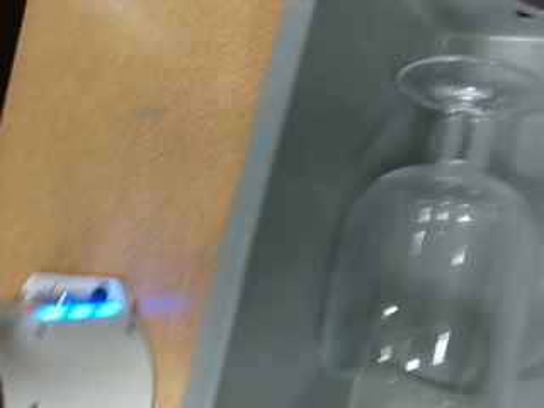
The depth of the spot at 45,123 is 594 mm.
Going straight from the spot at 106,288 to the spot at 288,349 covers 296 mm.
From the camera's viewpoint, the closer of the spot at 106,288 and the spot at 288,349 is the spot at 288,349.
